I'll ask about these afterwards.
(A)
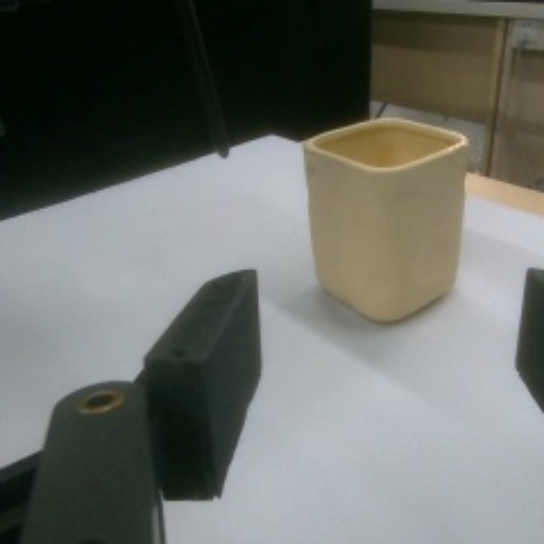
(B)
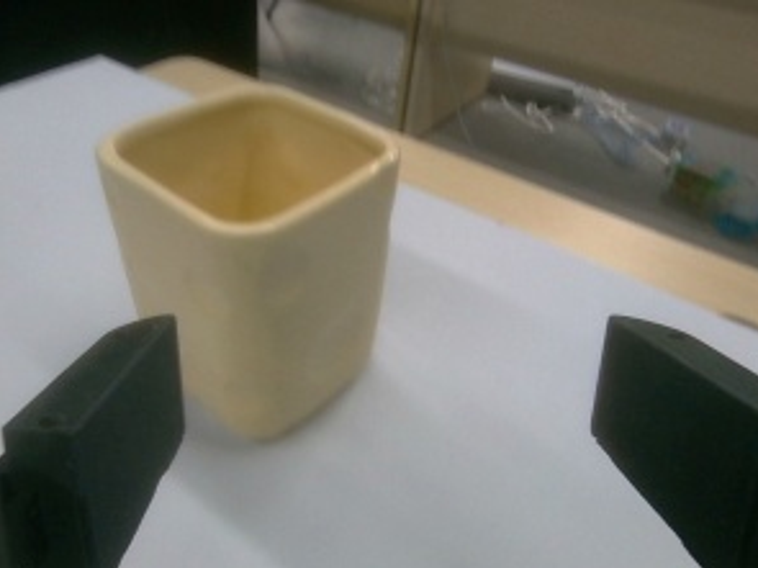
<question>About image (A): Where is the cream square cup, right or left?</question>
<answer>Right.</answer>
